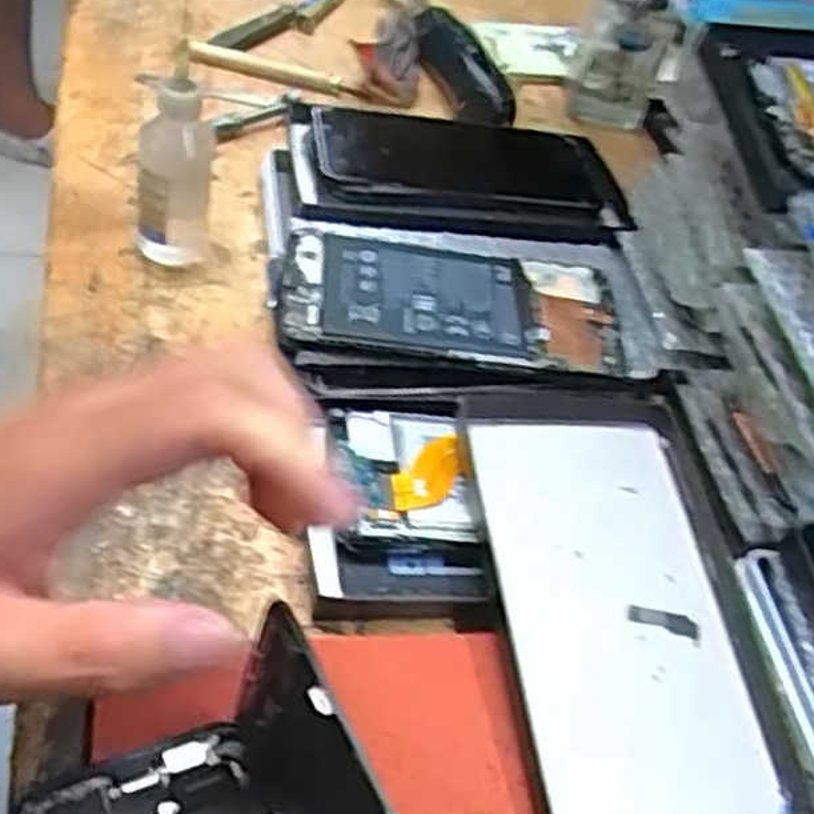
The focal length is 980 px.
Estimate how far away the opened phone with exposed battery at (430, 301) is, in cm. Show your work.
Edge pixels: (275, 284), (619, 319)
Actual size: about 16.7 cm
Apparent size = sqrt((619 - 275)^2 + (319 - 284)^2) = 346 px
Distance from the camera = focal length * actual size / apparent size = 980 * 16.7 / 346 = 47.3 cm
